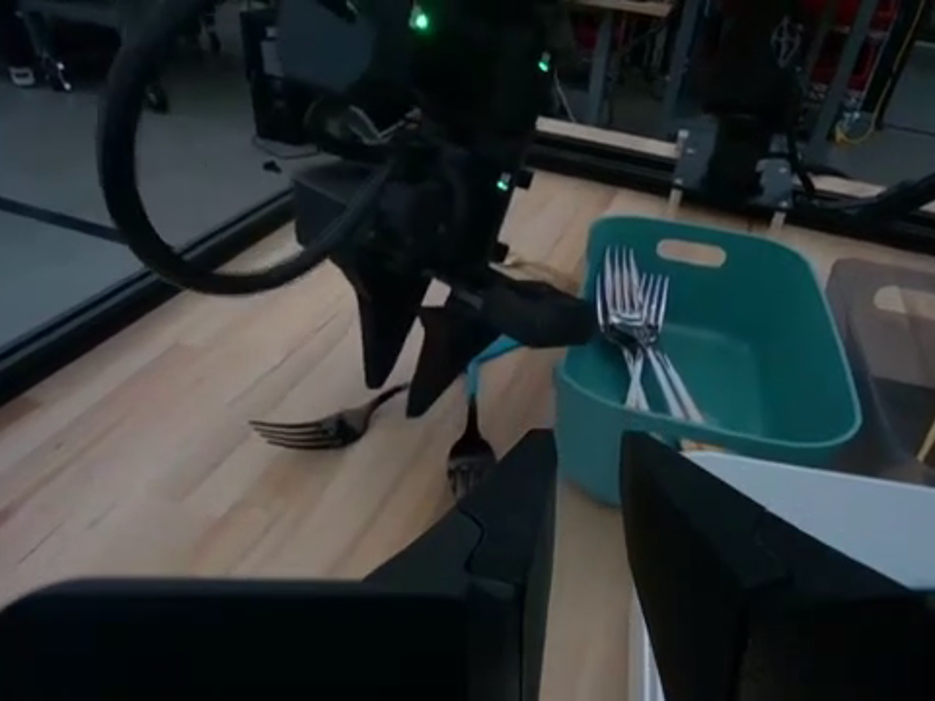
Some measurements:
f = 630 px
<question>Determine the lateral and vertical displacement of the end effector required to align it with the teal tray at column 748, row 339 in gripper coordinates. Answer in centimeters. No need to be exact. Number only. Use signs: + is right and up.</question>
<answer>(14, -9)</answer>
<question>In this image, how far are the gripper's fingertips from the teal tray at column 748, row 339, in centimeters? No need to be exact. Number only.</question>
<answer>37</answer>
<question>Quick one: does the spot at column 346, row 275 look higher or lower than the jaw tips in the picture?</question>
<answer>higher</answer>
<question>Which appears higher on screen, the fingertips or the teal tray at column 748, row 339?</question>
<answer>the teal tray at column 748, row 339</answer>
